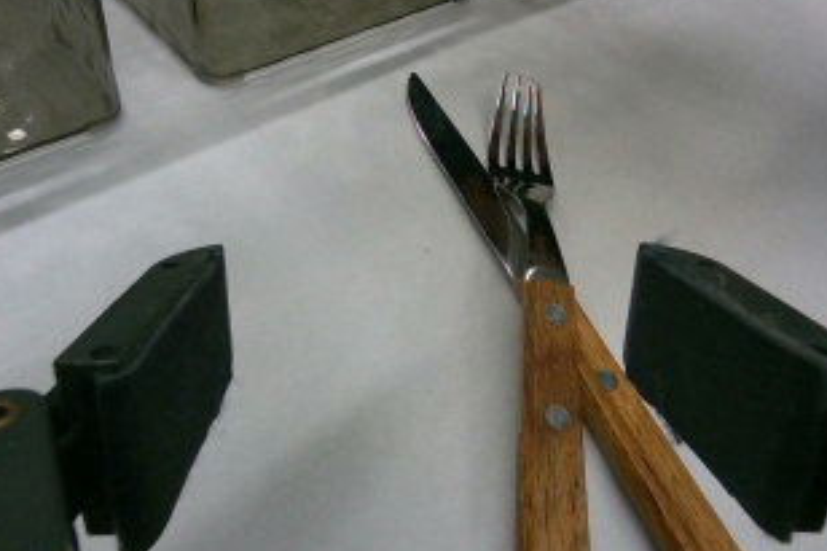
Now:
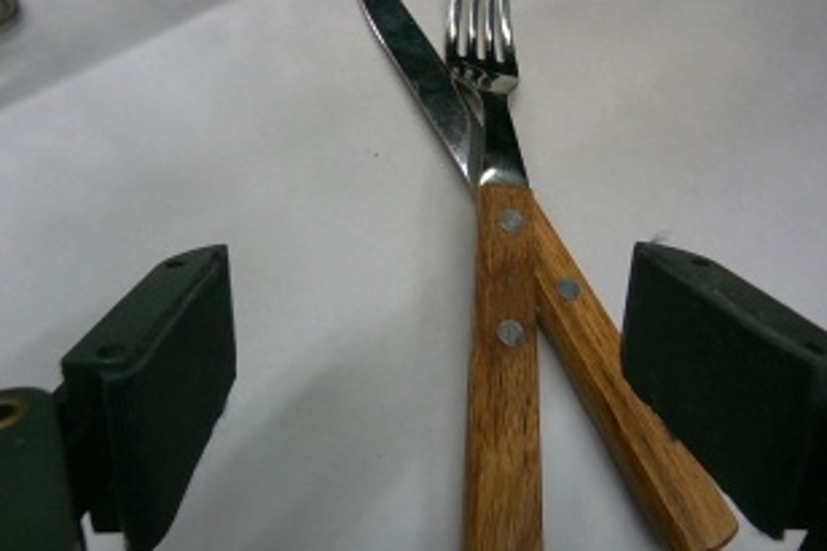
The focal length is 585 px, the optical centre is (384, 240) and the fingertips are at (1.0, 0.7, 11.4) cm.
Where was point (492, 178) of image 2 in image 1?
[537, 274]
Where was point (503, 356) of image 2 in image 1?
[551, 439]
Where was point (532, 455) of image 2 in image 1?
[582, 536]
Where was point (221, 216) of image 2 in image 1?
[285, 296]
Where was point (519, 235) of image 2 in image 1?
[563, 327]
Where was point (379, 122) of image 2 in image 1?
[429, 221]
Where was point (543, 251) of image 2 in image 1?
[584, 345]
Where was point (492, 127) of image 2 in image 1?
[534, 229]
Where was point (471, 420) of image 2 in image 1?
[521, 499]
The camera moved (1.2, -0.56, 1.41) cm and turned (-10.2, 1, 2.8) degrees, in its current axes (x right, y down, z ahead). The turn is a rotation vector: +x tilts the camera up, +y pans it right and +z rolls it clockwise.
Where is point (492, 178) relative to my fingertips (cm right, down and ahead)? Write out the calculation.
Same point in image 1: (537, 274)
Lens distortion: small
Corrected for the turn = (537, 274) rotated by (10.2, -1, -2.8) degrees = (526, 162)
Parallax in x = 526 − 492 = 34 px
Pixels from centre = 526 − 384 = 142 px
Depth = (focal length × move right − pixels from centre × move ahead) / parallax = (585 × 1.2 − 142 × 1.41) / 34 = (702 − 200.22) / 34 = 501.78 / 34 = 14.8 cm
Right of the camera = (x − centre x) × depth / focal length = (492 − 384) × 14.8 / 585 = 2.7 cm
Down from the camera = (y − centre y) × depth / focal length = (178 − 240) × 14.8 / 585 = -1.6 cm
From the fingertips = (right, down, depth) − fingertips = (2.7, -1.6, 14.8) − (1.0, 0.7, 11.4) = (1.7, -2.3, 3.4) cm
Would the fingertips close on that exact spot? no
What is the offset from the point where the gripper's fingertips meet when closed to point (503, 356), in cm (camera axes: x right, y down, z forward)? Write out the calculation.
Same point in image 1: (551, 439)
Lens distortion: small
Corrected for the turn = (551, 439) rotated by (10.2, -1, -2.8) degrees = (540, 320)
Parallax in x = 540 − 503 = 37 px
Pixels from centre = 540 − 384 = 156 px
Depth = (focal length × move right − pixels from centre × move ahead) / parallax = (585 × 1.2 − 156 × 1.41) / 37 = (702 − 219.96) / 37 = 482.04 / 37 = 13.0 cm
Right of the camera = (x − centre x) × depth / focal length = (503 − 384) × 13.0 / 585 = 2.6 cm
Down from the camera = (y − centre y) × depth / focal length = (356 − 240) × 13.0 / 585 = 2.6 cm
From the fingertips = (right, down, depth) − fingertips = (2.6, 2.6, 13.0) − (1.0, 0.7, 11.4) = (1.6, 1.9, 1.6) cm
Would the fingertips close on that exact spot? no
